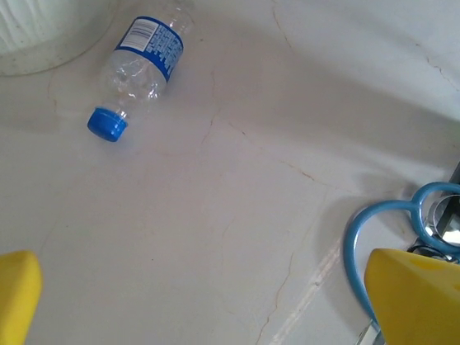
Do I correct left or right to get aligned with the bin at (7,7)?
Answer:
Left
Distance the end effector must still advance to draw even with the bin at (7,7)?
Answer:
Roughly 18.8 centimeters
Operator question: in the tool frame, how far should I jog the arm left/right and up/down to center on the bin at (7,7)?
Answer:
14.3 centimeters to the left and 6.2 centimeters up
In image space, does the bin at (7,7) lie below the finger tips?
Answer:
No
